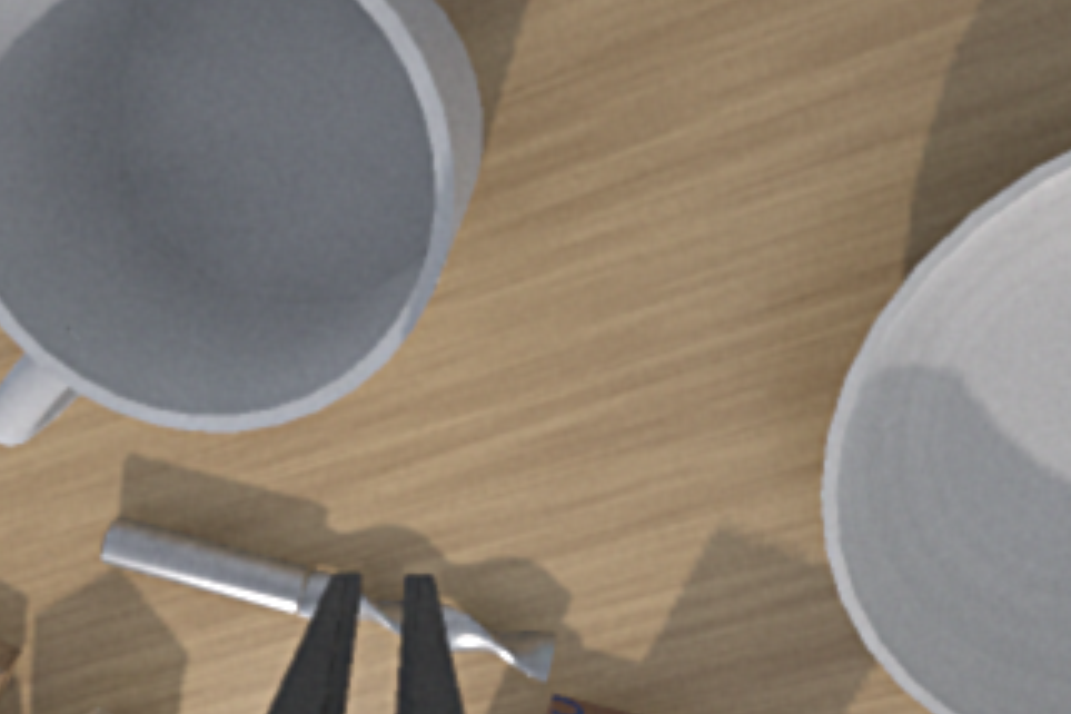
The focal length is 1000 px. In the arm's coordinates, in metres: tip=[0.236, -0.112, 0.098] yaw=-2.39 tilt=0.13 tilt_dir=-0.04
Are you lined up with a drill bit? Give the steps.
Drill bit: pixel (295, 588)
Going straight down, the gripper lands at: (438, 387)
Error right in the picture ≈ -0.036 m
Error up in the picture ≈ -0.053 m
Picture right, in the arm's axes = (cos(yaw), sin(yaw)) = (cos(-2.39), sin(-2.39)) = (-0.731, -0.683)
Picture up, in the arm's axes = (-sin(yaw), cos(yaw)) = (0.683, -0.731)
Move = error right × picture right + error up × picture up = -0.036 × (-0.731, -0.683) + (-0.053) × (0.683, -0.731) = (-0.010, 0.063) m
Goal = tip + move = (0.236, -0.112) + (-0.010, 0.063) = (0.226, -0.049) m
Length of the move = √((-0.010)² + 0.063²) = 0.064 m
Lined up (within 0.02 m)? 0.064 ≥ 0.02, so no
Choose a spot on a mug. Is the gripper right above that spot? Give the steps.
Mug: pixel (201, 161)
Going straight down, the gripper lands at: (438, 387)
Error right in the picture ≈ -0.056 m
Error up in the picture ≈ 0.055 m
Picture right, in the arm's axes = (cos(yaw), sin(yaw)) = (cos(-2.39), sin(-2.39)) = (-0.731, -0.683)
Picture up, in the arm's axes = (-sin(yaw), cos(yaw)) = (0.683, -0.731)
Move = error right × picture right + error up × picture up = -0.056 × (-0.731, -0.683) + 0.055 × (0.683, -0.731) = (0.079, -0.002) m
Goal = tip + move = (0.236, -0.112) + (0.079, -0.002) = (0.315, -0.114) m
Length of the move = √(0.079² + (-0.002)²) = 0.079 m
Lined up (within 0.02 m)? 0.079 ≥ 0.02, so no
